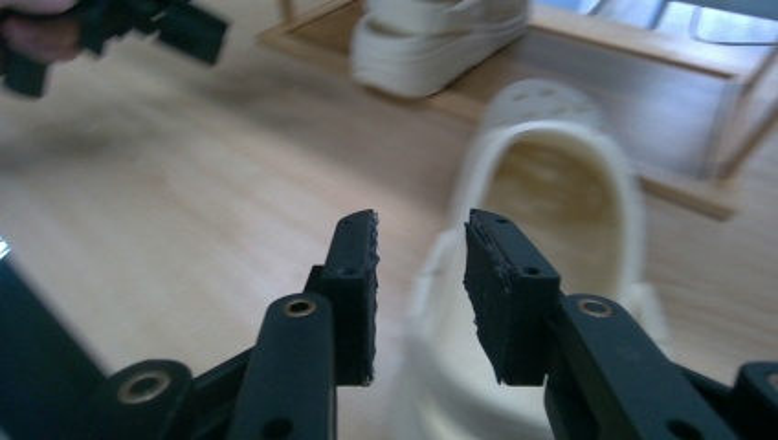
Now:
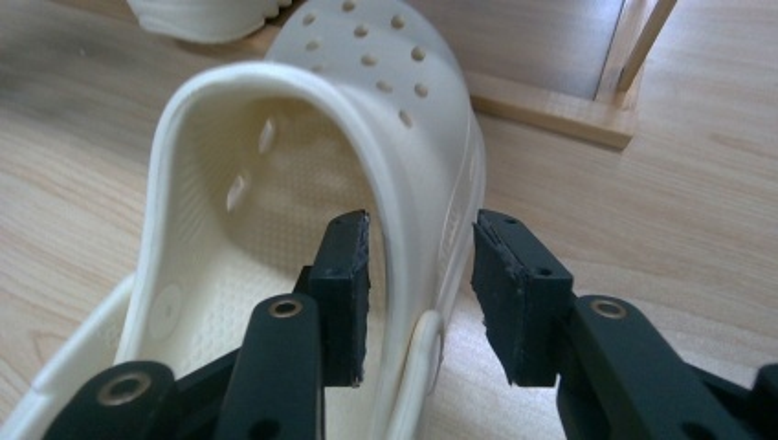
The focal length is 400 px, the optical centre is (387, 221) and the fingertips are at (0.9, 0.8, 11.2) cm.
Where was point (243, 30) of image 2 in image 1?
[429, 90]
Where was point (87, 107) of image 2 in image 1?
[306, 125]
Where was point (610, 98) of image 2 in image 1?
[713, 182]
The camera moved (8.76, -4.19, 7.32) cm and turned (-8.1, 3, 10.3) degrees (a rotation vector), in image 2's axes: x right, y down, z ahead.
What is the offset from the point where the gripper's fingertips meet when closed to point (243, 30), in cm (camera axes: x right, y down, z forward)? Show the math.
Match in image 1: (429, 90)
Lens distortion: small
Corrected for the turn = (429, 90) rotated by (8.1, -3, -10.3) degrees = (379, 21)
Disparity in x = 379 - 243 = 136 px
Pixels from centre = 379 - 387 = -8 px
Depth = (focal length * move right - pixels from centre * move ahead) / disparity = (400 * 8.76 - (-8) * 7.32) / 136 = (3504 - (-58.56)) / 136 = 3562.56 / 136 = 26.2 cm
Right of the camera = (x - centre x) * depth / focal length = (243 - 387) * 26.2 / 400 = -9.4 cm
Down from the camera = (y - centre y) * depth / focal length = (30 - 221) * 26.2 / 400 = -12.5 cm
From the fingertips = (right, down, depth) - fingertips = (-9.4, -12.5, 26.2) - (0.9, 0.8, 11.2) = (-10.3, -13.3, 15.0) cm
Between the fingers? no
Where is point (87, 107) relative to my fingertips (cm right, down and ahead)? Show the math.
Match in image 1: (306, 125)
Lens distortion: small
Corrected for the turn = (306, 125) rotated by (8.1, -3, -10.3) degrees = (258, 80)
Disparity in x = 258 - 87 = 171 px
Pixels from centre = 258 - 387 = -129 px
Depth = (focal length * move right - pixels from centre * move ahead) / disparity = (400 * 8.76 - (-129) * 7.32) / 171 = (3504 - (-944.28)) / 171 = 4448.28 / 171 = 26.0 cm
Right of the camera: about -19.8 cm
Down from the camera: about -7.5 cm
From the fingertips = (right, down, depth) - fingertips = (-19.8, -7.5, 26.0) - (0.9, 0.8, 11.2) = (-20.7, -8.3, 14.8) cm
Between the fingers? no
